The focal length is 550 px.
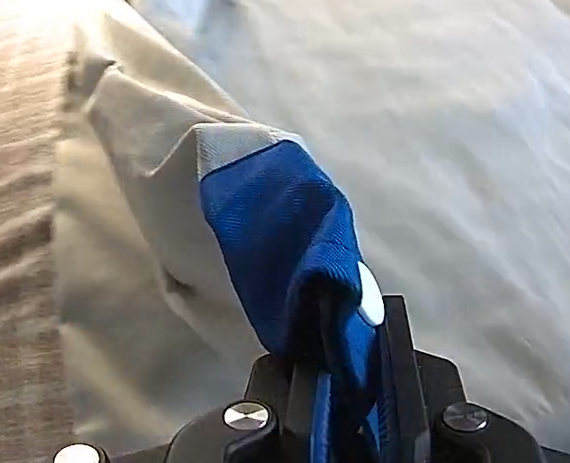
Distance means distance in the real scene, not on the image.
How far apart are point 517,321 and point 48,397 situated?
248 millimetres

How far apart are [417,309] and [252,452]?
0.190m

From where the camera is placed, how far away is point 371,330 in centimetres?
10.7

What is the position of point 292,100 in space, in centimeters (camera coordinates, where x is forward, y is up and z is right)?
(36.0, 8.8, 0.5)

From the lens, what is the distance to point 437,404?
0.289ft

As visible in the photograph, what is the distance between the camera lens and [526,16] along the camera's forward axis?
1.439ft

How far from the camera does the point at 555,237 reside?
0.288m

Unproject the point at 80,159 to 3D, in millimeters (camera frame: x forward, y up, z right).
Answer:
(373, 49, -149)

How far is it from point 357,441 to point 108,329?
0.693 ft

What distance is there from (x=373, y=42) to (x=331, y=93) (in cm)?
7.7

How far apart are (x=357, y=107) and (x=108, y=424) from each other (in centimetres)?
24.8

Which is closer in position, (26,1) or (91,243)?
(91,243)

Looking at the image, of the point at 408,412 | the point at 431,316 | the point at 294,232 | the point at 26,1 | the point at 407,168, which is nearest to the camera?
the point at 408,412

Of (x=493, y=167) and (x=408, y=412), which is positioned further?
(x=493, y=167)

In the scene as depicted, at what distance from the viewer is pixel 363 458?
110 mm

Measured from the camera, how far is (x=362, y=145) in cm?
32.8

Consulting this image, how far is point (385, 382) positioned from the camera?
0.094 meters

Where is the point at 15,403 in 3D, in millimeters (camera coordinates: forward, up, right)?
(263, -96, -149)

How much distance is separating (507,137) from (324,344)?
286 mm

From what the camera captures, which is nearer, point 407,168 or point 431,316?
point 431,316

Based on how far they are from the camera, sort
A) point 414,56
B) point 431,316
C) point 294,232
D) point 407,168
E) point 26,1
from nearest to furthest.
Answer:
point 294,232
point 431,316
point 407,168
point 414,56
point 26,1

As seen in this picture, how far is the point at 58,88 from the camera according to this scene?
0.436 m

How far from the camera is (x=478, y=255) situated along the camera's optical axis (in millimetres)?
273
